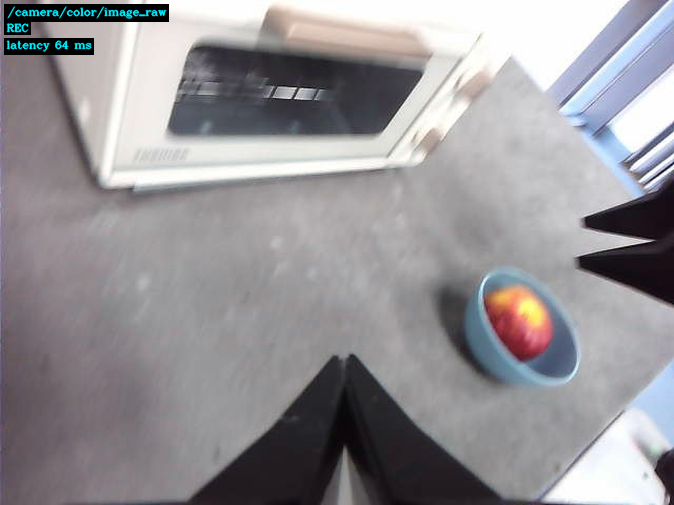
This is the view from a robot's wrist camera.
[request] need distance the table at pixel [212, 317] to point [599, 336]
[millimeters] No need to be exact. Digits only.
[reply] 494
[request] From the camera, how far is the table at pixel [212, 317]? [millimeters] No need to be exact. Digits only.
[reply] 376
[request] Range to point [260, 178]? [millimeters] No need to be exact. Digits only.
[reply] 487
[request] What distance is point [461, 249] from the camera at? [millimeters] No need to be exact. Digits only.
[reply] 580
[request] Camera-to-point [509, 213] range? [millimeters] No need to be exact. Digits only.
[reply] 680
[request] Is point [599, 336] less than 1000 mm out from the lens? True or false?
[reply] True.
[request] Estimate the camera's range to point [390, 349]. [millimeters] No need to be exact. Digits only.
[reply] 442
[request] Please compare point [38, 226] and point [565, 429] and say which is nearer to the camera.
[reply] point [38, 226]
